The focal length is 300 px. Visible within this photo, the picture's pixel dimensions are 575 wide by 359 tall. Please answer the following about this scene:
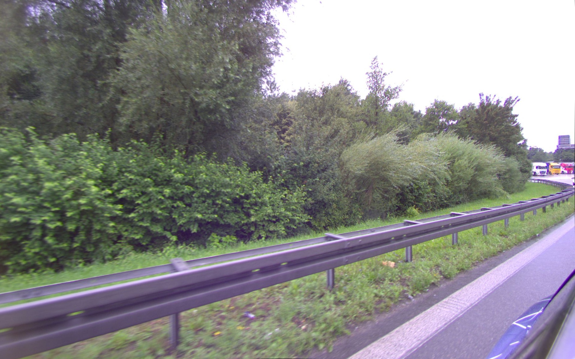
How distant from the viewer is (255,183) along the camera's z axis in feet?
31.0

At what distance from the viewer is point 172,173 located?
7306mm

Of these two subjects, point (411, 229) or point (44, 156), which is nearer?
point (44, 156)

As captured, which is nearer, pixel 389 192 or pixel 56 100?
pixel 56 100

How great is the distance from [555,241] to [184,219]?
8758 millimetres

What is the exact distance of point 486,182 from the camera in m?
22.7

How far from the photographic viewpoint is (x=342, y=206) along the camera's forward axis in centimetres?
1182

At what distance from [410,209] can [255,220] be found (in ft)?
29.6

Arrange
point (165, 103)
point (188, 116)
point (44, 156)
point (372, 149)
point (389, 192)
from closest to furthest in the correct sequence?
point (44, 156) < point (165, 103) < point (188, 116) < point (372, 149) < point (389, 192)

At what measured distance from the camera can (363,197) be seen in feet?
42.6

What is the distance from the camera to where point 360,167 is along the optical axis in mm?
10586

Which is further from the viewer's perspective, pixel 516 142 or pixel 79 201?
pixel 516 142

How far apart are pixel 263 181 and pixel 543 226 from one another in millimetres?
8168

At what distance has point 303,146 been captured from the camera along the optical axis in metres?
12.3

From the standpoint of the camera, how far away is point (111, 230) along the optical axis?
622 centimetres

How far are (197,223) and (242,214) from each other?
1380 millimetres

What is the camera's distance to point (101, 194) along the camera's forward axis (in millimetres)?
7025

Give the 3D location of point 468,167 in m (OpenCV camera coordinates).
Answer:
(11.73, -0.52, 18.86)

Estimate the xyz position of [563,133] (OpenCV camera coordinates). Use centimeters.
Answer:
(4934, -721, 5237)

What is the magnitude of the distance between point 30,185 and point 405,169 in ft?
38.4

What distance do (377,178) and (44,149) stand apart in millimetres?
11192

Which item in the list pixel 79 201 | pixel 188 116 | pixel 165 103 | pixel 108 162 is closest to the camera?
pixel 79 201

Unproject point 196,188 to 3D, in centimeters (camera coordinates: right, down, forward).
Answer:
(-226, 31, 768)
